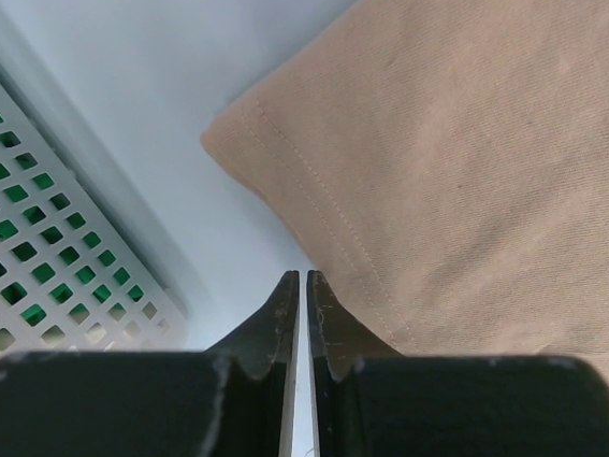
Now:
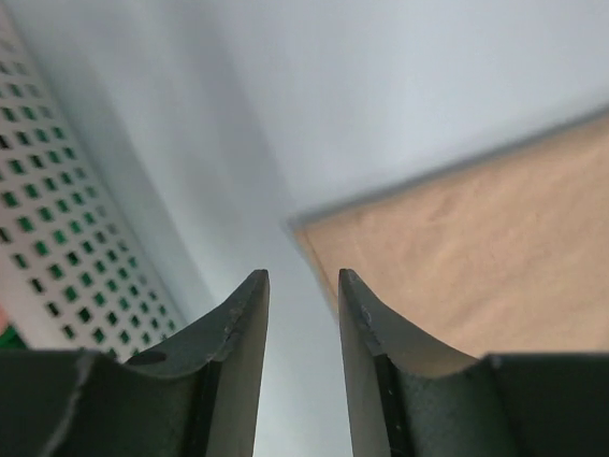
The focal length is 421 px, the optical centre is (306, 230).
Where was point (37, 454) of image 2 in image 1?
on the gripper
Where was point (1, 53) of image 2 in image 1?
out of view
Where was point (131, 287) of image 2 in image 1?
[29, 210]
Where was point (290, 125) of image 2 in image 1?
out of view
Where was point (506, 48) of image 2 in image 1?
out of view
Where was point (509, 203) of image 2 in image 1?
out of view
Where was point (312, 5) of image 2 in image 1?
out of view
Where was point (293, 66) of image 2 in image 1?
out of view
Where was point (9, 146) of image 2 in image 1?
out of view
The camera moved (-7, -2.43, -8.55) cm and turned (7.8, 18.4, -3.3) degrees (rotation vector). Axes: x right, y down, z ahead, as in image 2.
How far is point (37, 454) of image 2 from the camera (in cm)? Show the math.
In image 1: it moves with the camera, so can't triangulate
Depth ~ 3.0 cm
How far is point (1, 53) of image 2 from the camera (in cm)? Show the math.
In image 1: out of view, so can't triangulate
Depth ~ 18.1 cm
